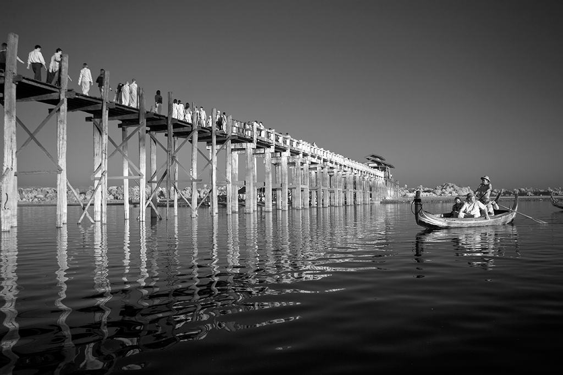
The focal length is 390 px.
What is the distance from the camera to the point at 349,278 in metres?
6.12

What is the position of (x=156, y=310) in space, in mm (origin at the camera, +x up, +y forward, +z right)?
(-1360, 4348, -1376)

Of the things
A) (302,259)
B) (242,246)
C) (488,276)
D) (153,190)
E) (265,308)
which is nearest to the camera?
(265,308)

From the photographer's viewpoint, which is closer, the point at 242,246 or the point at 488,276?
the point at 488,276

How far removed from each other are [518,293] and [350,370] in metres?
3.35

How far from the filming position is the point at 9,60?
547 inches

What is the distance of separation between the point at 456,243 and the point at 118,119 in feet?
57.5

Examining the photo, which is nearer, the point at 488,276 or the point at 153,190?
the point at 488,276

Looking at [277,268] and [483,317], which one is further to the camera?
[277,268]

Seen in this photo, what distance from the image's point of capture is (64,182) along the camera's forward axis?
15.7 m

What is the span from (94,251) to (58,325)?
20.9 feet

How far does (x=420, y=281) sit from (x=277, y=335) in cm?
314

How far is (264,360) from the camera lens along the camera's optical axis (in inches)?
118

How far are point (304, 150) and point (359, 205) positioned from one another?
72.1 ft

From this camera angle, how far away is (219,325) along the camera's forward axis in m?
3.82

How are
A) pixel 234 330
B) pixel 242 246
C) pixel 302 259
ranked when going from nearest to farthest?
1. pixel 234 330
2. pixel 302 259
3. pixel 242 246

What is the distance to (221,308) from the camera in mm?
4430

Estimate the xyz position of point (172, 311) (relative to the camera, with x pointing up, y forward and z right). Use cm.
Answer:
(-136, 430, -119)

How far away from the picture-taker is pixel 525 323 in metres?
3.80

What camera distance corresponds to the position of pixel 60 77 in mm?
16031

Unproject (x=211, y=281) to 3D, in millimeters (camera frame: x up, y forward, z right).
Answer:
(-1414, 5918, -1046)

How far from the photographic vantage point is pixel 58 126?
15.9m

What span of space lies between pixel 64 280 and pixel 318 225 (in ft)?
42.0
